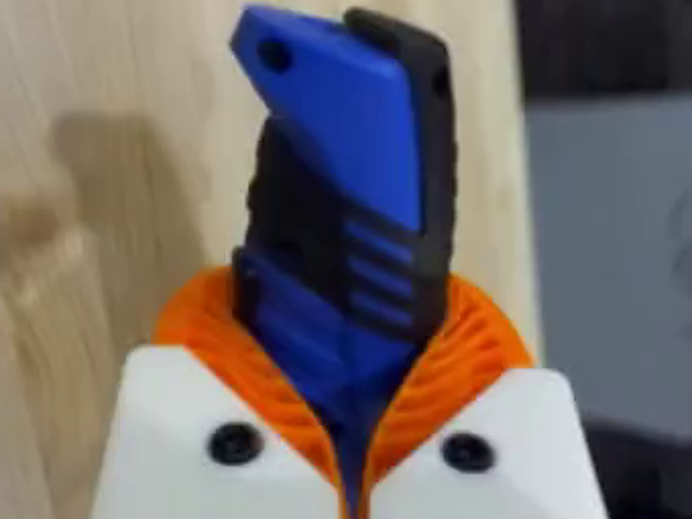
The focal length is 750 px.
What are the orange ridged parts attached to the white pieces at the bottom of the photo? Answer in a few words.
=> Gripper fingers
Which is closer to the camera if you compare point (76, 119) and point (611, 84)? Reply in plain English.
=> It looks like point (76, 119) is nearer.
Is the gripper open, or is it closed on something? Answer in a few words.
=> Closed on an object
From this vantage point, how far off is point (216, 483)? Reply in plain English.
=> It's about 5.0 inches away.
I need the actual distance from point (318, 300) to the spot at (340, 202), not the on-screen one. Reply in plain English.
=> Just about 0.9 inches.
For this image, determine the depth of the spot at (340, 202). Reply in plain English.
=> About 5.8 inches.
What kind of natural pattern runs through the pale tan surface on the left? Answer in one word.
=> Woodgrain
